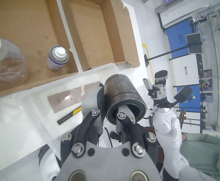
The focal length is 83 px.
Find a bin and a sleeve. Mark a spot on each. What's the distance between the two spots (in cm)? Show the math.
Bin: pixel (59, 80), depth ≈ 19.6 cm
Sleeve: pixel (121, 92), depth ≈ 11.3 cm
Difference in the image plane ≈ 14.0 cm
Depth difference = 19.6 - 11.3 = 8.3 cm
Total distance = √(difference in the image plane² + depth difference²) = √(14.0² + 8.3²) = 16.3 cm
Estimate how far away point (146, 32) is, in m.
2.426
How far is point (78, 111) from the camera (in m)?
0.312
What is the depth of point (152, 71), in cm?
262.9
